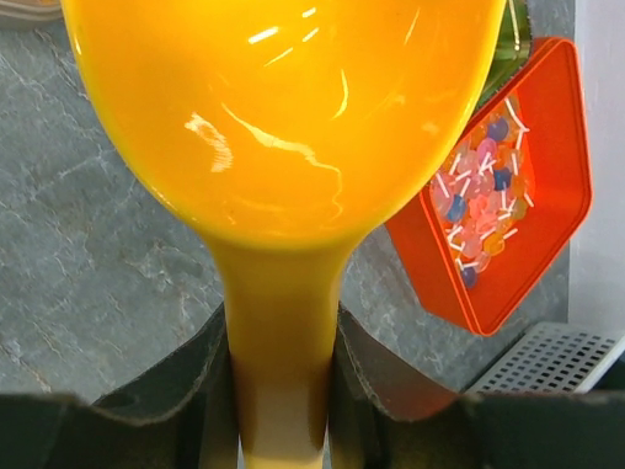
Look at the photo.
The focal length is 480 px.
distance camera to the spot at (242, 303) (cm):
9
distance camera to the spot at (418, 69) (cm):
7
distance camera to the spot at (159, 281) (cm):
28
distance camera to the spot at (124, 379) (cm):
28
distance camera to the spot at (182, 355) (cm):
10
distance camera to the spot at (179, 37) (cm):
7
